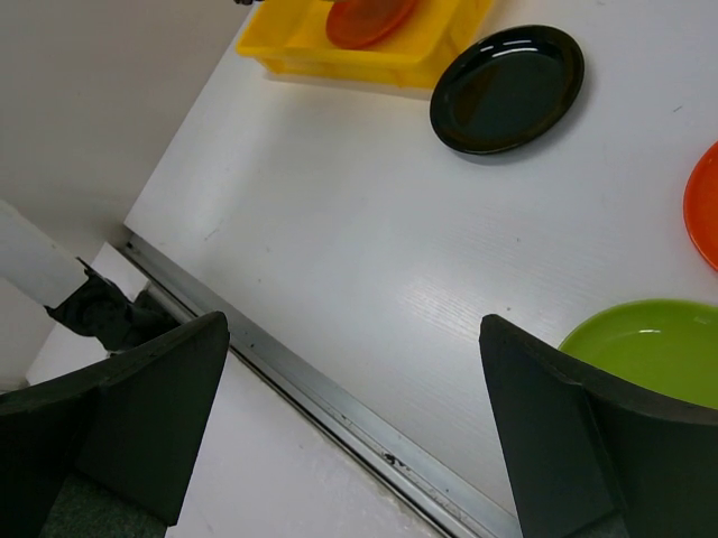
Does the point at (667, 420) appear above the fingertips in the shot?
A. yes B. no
B
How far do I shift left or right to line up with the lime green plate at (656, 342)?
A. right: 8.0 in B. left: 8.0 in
A
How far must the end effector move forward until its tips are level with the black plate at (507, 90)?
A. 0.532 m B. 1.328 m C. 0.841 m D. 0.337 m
D
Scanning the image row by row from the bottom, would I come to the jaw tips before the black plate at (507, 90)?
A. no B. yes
B
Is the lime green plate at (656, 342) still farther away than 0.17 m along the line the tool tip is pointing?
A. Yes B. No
B
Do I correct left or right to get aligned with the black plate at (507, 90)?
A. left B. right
B
